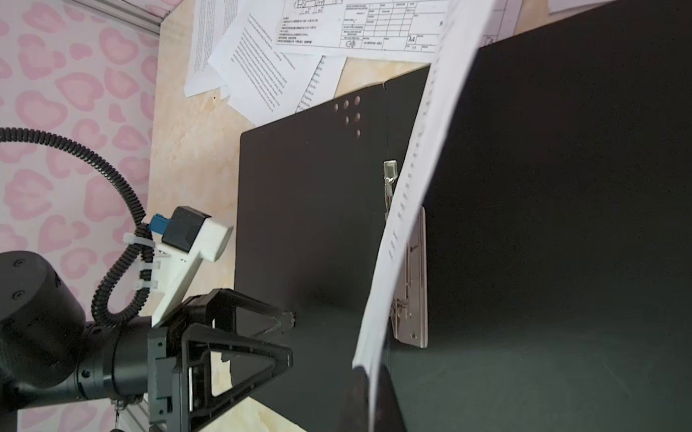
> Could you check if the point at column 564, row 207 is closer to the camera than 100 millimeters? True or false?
false
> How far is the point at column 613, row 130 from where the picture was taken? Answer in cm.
Looks like 17.5 centimeters.
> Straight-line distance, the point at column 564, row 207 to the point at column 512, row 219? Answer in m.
~0.030 meters
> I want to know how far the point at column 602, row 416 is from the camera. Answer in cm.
Estimated at 17.9 centimeters.
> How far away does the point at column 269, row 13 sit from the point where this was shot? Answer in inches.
Somewhere near 16.5 inches.
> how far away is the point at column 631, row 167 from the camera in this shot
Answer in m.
About 0.169 meters from the camera.
